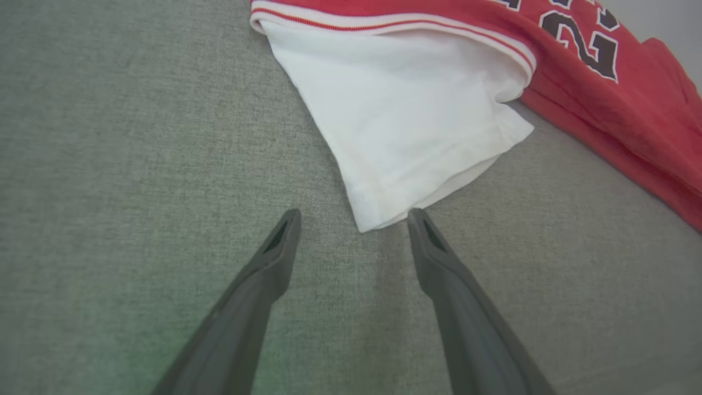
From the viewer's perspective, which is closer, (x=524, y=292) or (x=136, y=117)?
(x=136, y=117)

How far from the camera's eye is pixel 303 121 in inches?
4.77

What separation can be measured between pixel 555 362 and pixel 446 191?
0.303 ft

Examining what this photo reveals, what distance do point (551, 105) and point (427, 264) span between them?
6.40 inches

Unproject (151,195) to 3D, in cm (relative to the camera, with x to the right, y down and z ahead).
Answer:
(-7.0, -0.6, 9.2)

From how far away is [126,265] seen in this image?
83mm

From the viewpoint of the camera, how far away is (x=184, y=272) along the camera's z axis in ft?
0.287

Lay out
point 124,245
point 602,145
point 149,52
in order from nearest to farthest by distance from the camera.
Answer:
1. point 124,245
2. point 149,52
3. point 602,145

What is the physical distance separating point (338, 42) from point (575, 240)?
0.167 m

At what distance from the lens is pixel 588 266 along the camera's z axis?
14.1 cm

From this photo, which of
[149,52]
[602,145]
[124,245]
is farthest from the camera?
[602,145]

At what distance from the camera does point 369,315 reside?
3.96 inches

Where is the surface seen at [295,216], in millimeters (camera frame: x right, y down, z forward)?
(-20, 2, 98)

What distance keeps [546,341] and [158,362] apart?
0.154 m

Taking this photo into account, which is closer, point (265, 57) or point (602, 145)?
point (265, 57)

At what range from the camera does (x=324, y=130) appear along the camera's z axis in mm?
119

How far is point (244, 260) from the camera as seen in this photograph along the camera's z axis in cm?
9.4

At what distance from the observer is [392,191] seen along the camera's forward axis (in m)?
0.117

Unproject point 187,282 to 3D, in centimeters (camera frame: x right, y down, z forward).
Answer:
(-5.4, 2.4, 8.7)

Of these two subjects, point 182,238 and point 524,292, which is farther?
point 524,292

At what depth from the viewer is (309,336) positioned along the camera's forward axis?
0.305 feet

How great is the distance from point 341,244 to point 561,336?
0.374ft

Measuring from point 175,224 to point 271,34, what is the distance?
0.339 feet
